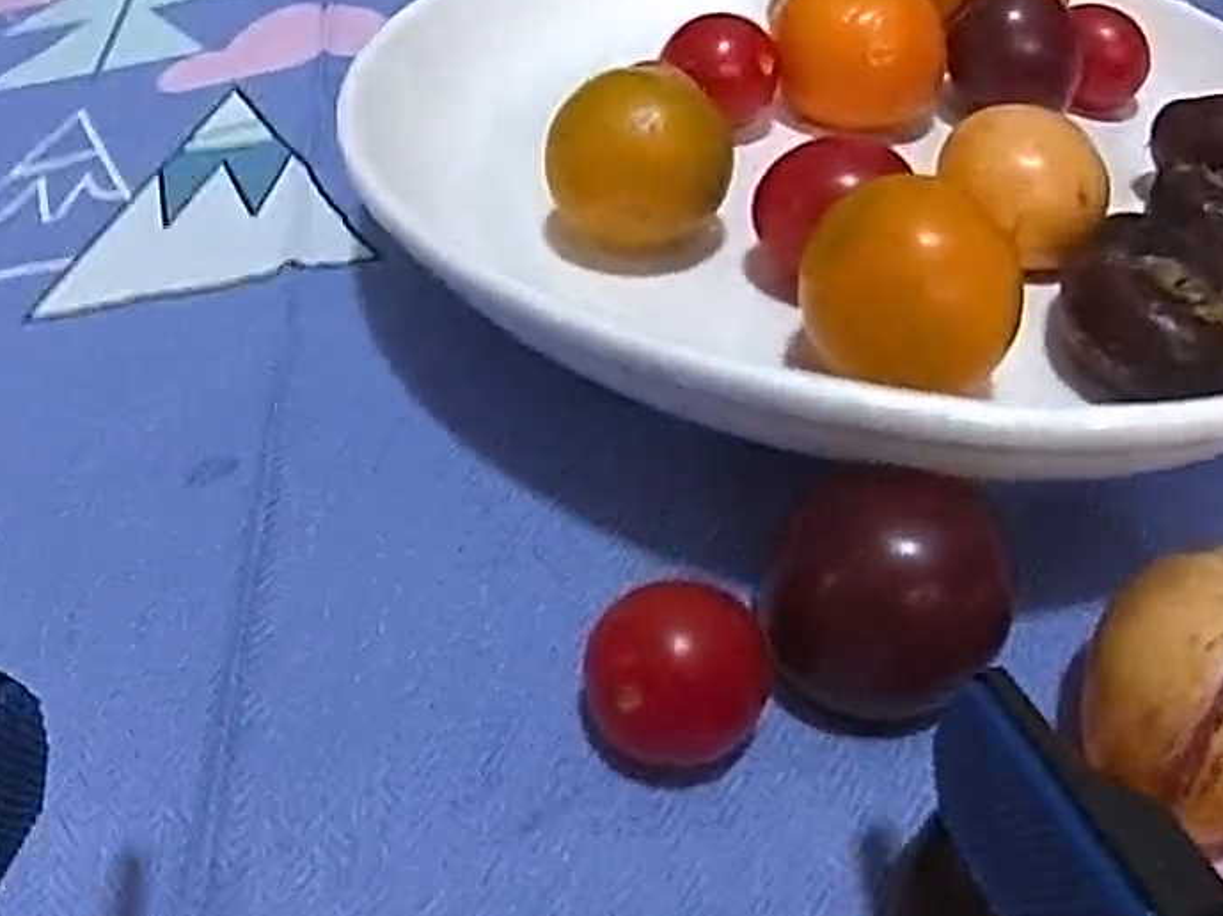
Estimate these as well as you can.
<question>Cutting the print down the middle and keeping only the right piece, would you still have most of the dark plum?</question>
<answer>yes</answer>
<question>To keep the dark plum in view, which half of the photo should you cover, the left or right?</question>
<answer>left</answer>
